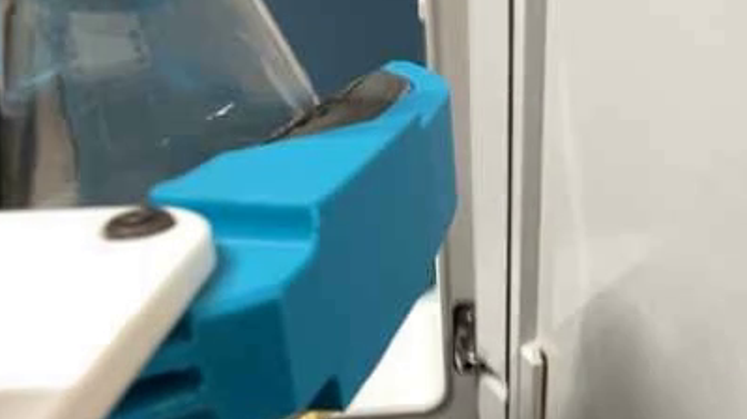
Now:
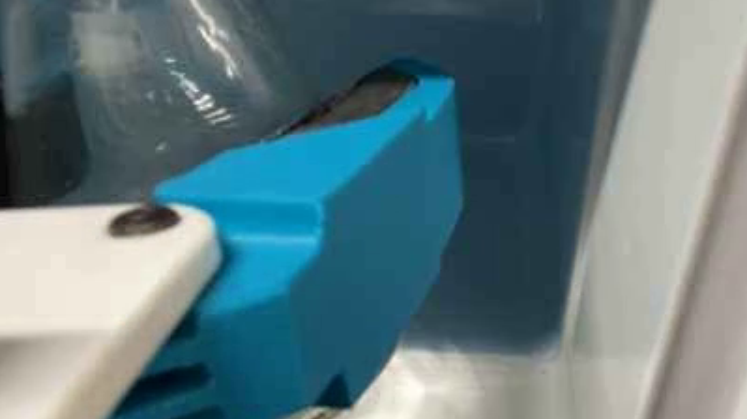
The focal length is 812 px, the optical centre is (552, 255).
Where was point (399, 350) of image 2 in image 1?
hidden
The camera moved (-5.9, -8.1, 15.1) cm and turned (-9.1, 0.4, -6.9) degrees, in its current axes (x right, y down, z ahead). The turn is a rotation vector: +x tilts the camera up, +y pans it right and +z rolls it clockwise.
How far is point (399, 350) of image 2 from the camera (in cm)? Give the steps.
In image 1: hidden, so can't triangulate
Depth by eye ≈ 24.8 cm
